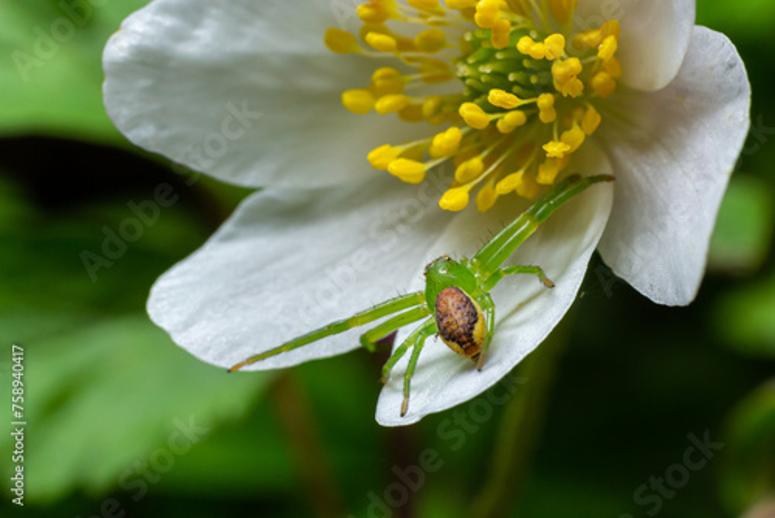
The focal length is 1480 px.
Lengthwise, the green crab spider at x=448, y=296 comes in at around two centimetres.
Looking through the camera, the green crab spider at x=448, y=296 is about six centimetres away.
